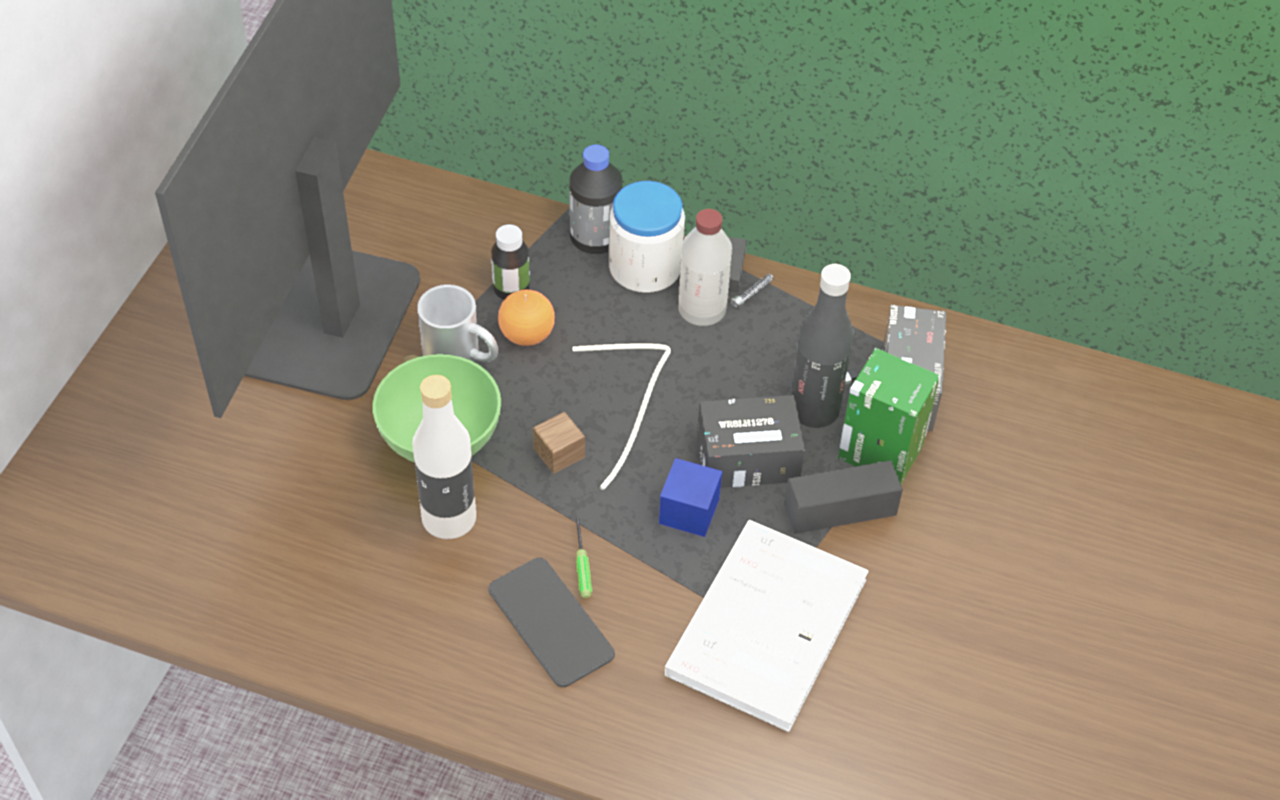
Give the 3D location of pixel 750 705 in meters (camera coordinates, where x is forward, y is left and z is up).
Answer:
(1.857, -0.113, -0.314)

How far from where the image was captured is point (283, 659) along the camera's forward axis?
189.5 cm

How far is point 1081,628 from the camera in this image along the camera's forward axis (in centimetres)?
194.1

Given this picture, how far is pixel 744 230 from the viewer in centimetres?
262.5

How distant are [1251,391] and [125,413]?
1507 mm

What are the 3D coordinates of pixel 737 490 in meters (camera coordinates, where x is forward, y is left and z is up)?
(2.041, -0.110, -0.102)

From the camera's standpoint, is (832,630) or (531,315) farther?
(531,315)

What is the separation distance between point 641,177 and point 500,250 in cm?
51.4

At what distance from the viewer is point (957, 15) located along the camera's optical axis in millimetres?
2210

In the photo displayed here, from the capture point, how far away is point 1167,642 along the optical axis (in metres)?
1.933

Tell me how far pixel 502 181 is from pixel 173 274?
646mm

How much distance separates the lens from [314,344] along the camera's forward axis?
84.55 inches

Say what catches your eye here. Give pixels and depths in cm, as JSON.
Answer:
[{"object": "bottle", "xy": [593, 200], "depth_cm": 218.5}, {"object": "monitor", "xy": [288, 207], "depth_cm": 195.6}]

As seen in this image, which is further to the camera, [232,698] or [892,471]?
[232,698]

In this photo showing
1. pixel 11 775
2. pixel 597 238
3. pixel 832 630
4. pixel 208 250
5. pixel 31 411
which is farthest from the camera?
pixel 11 775

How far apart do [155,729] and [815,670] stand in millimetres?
1134

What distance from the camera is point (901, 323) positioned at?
2104mm

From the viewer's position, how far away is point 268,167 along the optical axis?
1875mm
